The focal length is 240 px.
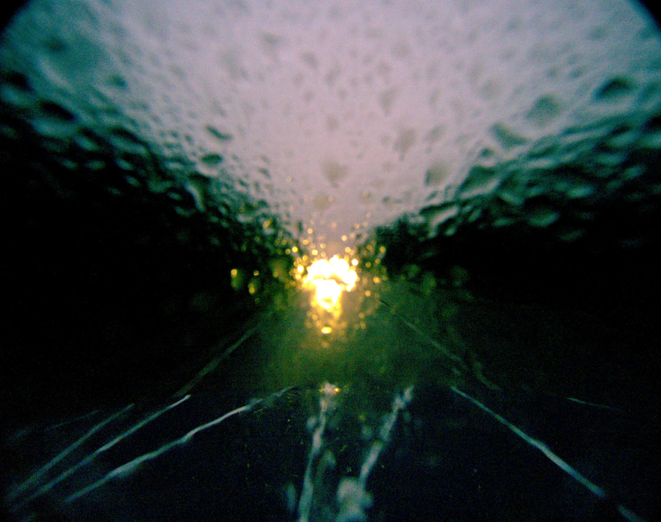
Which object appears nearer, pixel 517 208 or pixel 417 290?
pixel 417 290

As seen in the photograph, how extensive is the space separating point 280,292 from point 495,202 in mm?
15307

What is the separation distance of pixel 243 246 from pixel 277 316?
47.3ft

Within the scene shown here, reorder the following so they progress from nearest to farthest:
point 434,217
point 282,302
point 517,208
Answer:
1. point 282,302
2. point 517,208
3. point 434,217

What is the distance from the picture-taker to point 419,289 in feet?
46.0

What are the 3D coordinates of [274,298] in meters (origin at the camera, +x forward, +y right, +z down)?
(11.94, -2.84, 1.90)

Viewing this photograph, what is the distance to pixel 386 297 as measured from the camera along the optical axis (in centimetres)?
1117

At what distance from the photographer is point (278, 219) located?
62.7m

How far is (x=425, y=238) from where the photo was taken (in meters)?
27.4

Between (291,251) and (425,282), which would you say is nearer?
(425,282)

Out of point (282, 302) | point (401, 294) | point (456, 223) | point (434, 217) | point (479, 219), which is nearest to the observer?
point (282, 302)

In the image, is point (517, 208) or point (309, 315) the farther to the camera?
point (517, 208)

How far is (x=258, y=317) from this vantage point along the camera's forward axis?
7.83 meters

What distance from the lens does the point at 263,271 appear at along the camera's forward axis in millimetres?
23531

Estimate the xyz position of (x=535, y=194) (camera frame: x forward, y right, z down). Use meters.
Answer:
(13.14, 11.17, -3.62)

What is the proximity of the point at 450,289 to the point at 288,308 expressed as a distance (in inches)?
387

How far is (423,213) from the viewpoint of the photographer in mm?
37037

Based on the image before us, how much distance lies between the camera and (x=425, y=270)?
80.5ft

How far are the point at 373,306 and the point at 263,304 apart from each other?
14.8 feet

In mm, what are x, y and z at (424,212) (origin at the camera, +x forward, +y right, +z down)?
(36746, 14287, -7309)

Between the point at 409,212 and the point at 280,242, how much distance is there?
27.0m

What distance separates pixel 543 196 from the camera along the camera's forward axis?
13208 millimetres

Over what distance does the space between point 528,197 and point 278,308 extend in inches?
611
